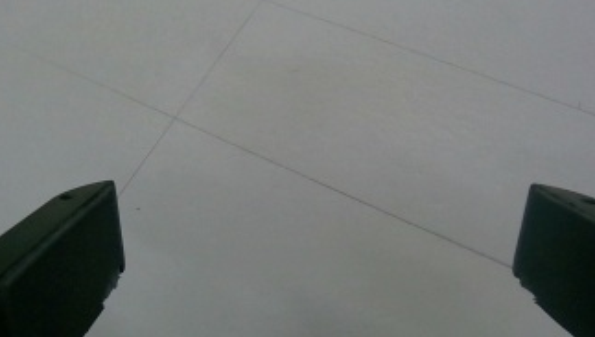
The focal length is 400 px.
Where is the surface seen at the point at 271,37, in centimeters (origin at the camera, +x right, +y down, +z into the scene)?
(-1.5, -7.3, 22.3)

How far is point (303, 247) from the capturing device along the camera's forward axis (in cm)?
17.2

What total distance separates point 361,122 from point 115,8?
0.526ft

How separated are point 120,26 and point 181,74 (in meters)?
0.053

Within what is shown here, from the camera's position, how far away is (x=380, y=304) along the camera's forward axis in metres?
0.162

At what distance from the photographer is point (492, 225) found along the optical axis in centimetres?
17.7

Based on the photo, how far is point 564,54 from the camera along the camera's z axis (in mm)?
219

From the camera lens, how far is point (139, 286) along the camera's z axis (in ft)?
0.536

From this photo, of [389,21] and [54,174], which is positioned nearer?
[54,174]

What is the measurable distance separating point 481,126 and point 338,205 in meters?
0.083

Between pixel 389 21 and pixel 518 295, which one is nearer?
pixel 518 295

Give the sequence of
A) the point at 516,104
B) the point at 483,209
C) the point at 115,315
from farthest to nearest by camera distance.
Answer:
the point at 516,104 → the point at 483,209 → the point at 115,315

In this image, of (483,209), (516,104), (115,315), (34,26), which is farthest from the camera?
(34,26)

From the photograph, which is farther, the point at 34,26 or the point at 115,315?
the point at 34,26

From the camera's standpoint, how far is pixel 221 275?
0.166 m

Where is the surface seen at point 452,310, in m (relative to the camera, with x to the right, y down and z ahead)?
(0.061, 0.057, 0.161)

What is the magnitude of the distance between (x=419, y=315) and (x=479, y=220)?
0.051m

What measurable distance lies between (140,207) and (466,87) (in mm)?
171

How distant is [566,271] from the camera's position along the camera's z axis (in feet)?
0.257

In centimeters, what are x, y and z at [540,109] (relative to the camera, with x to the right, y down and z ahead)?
(12.0, -2.9, 20.4)

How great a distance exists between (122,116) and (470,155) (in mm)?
172

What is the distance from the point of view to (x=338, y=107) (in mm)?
203

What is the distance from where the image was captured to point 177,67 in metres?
0.214
